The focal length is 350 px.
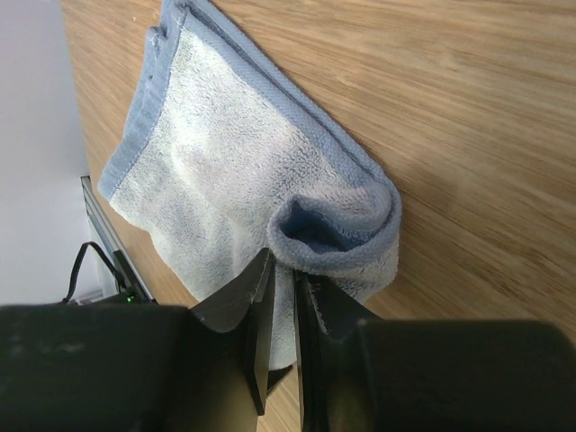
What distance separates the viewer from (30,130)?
547 millimetres

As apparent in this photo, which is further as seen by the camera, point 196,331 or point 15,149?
point 15,149

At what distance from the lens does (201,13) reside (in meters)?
0.179

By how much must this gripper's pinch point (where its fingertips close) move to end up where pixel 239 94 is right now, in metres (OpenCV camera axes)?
(-0.021, -0.075, 0.017)

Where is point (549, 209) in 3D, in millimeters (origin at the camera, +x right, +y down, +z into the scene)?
(62, -2, 83)

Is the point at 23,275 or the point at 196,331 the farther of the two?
the point at 23,275

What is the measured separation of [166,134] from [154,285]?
0.245m

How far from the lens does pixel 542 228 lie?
0.281 ft

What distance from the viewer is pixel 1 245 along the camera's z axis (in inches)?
24.29

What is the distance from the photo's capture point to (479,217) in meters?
0.097

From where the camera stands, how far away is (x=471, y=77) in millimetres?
90

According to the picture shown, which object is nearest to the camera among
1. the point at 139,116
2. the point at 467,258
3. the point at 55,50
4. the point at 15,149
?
the point at 467,258

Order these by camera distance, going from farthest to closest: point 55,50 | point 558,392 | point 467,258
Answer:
1. point 55,50
2. point 467,258
3. point 558,392

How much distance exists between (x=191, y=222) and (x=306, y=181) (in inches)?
3.67

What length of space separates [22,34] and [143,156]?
42.4cm

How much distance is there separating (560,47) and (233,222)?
0.144 m

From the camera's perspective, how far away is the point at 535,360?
32 mm

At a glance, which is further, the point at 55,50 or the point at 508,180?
the point at 55,50

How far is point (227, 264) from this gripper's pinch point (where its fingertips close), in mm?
54

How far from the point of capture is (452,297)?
110mm

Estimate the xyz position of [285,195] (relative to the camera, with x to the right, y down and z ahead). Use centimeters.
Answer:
(-0.2, -0.9, 15.2)

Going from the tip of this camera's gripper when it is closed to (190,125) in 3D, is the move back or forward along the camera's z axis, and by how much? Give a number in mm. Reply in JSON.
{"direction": "forward", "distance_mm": 49}

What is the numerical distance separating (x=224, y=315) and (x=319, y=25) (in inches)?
4.12

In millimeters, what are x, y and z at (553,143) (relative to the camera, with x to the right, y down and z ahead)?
(60, -17, 80)

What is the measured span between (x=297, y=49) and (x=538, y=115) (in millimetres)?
89

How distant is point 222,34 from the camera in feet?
0.557

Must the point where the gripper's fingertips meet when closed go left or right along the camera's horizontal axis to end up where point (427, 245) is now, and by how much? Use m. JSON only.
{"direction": "right", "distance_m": 0.047}
